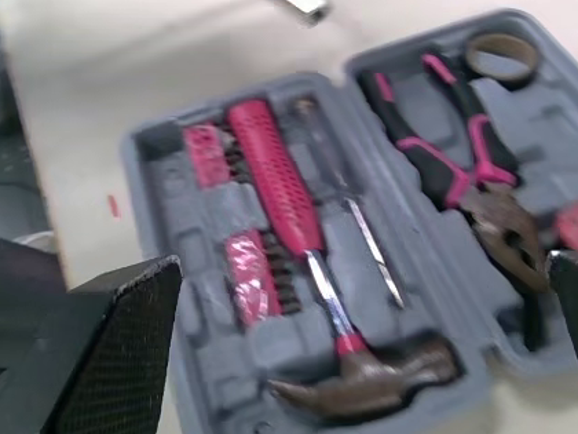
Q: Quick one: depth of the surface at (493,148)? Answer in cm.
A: 26.7 cm
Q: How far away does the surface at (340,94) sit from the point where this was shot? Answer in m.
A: 0.300 m
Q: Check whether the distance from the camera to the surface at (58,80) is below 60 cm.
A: Yes
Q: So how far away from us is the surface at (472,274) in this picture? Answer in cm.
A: 23.2 cm
